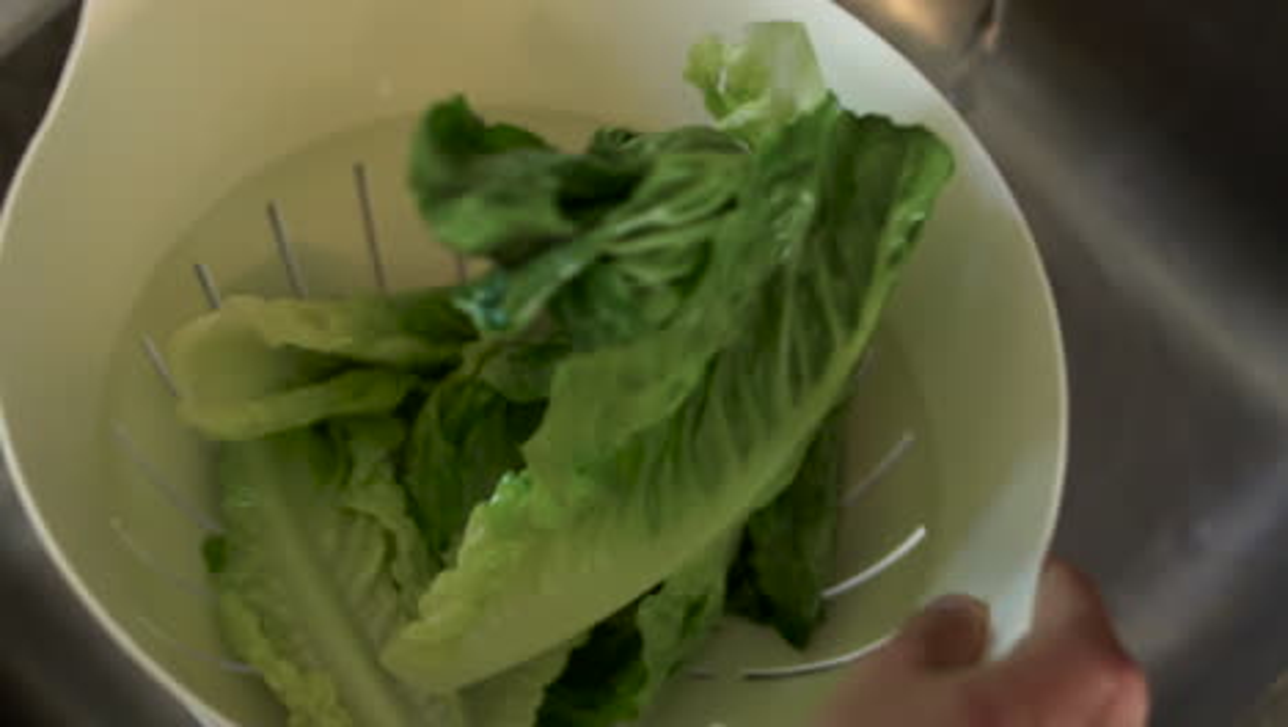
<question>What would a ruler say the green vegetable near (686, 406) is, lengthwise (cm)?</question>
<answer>17.0 centimetres</answer>
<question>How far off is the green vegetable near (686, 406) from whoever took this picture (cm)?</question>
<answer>46.2 centimetres</answer>
